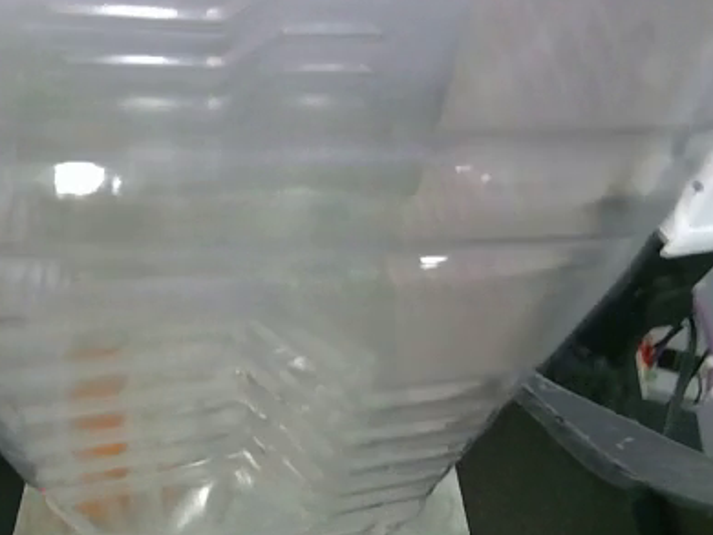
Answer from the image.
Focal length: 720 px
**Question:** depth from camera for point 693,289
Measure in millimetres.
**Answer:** 510 millimetres

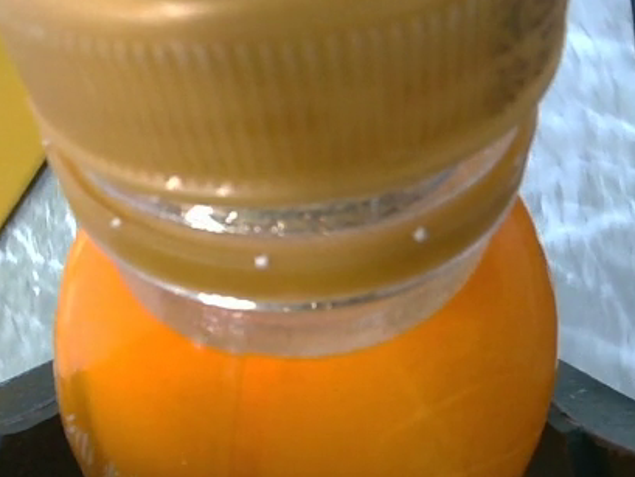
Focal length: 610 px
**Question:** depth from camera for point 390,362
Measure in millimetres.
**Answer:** 62 millimetres

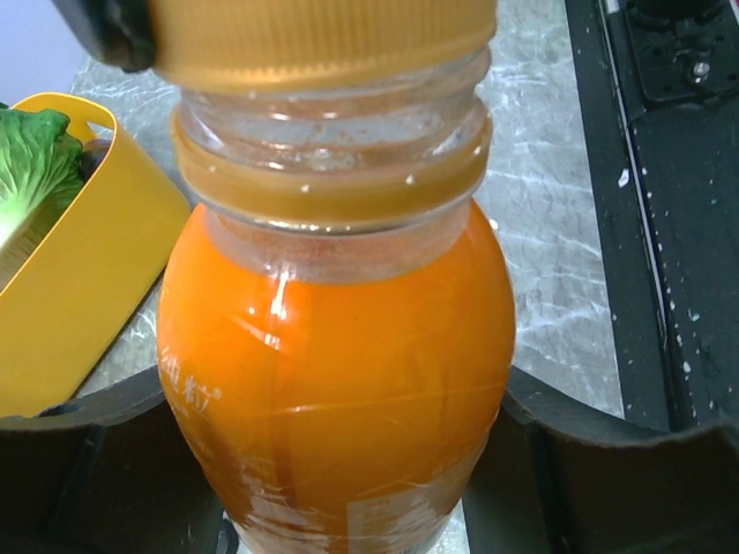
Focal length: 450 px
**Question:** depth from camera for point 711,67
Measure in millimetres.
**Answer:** 330 millimetres

